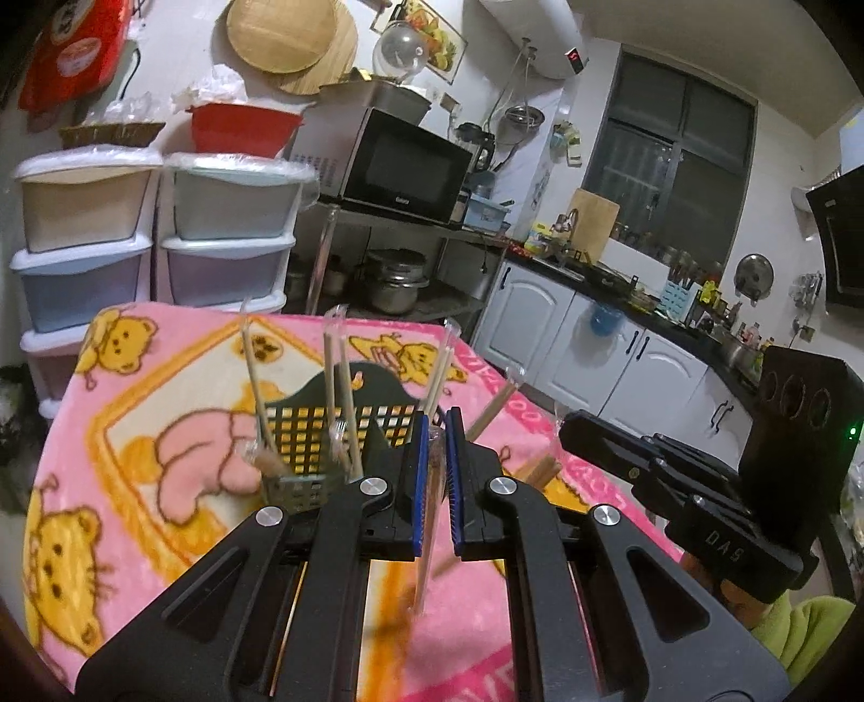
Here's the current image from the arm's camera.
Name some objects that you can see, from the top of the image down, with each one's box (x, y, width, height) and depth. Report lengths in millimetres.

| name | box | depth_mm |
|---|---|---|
| black microwave oven | [289, 103, 182, 121] | 762 |
| red plastic basin | [191, 103, 111, 55] | 525 |
| plastic storage drawer | [163, 154, 153, 87] | 514 |
| wooden cutting board | [568, 188, 51, 76] | 1844 |
| plastic storage drawer | [157, 235, 137, 72] | 613 |
| stainless steel pot | [284, 260, 27, 42] | 1025 |
| stainless steel pot | [363, 278, 66, 37] | 1154 |

